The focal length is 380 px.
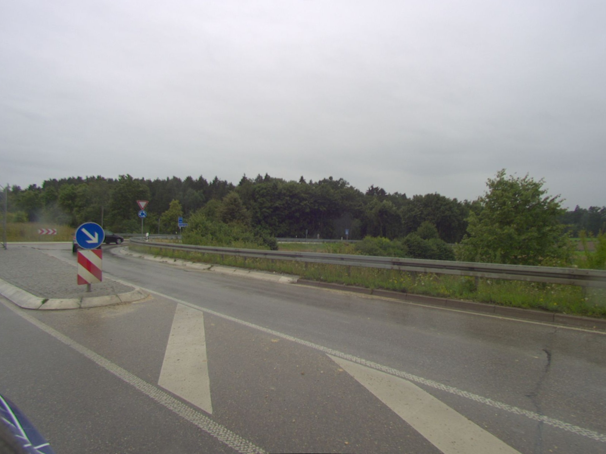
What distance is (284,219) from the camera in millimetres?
78858

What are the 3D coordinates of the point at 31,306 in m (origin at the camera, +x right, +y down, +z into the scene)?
(-5.39, 1.53, 7.61)

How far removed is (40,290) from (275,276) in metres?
6.73

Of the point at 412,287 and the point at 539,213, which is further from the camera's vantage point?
the point at 539,213

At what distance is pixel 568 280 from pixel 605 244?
9.40ft

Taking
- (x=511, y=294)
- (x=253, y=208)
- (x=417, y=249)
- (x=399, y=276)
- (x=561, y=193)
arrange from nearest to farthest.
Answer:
1. (x=511, y=294)
2. (x=399, y=276)
3. (x=561, y=193)
4. (x=417, y=249)
5. (x=253, y=208)

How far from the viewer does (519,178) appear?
1270 centimetres

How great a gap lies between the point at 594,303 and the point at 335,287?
580cm

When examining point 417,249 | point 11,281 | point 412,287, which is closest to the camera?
point 412,287

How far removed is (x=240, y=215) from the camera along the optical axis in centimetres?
4490

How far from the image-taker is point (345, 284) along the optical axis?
10.6m

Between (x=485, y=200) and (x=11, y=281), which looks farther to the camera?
(x=485, y=200)

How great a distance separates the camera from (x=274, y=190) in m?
79.9

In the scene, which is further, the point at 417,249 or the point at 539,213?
the point at 417,249

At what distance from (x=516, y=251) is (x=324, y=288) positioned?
635 centimetres

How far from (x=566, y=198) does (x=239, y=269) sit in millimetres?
11797

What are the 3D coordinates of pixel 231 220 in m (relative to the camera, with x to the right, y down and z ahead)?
(-8.27, -0.69, 43.62)

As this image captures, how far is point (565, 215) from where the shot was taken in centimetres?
1210

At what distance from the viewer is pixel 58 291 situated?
29.3ft

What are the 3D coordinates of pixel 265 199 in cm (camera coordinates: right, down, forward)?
(-778, -559, 7846)

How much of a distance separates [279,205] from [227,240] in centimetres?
4561

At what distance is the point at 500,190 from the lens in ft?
41.4

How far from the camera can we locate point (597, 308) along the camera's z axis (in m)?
6.48
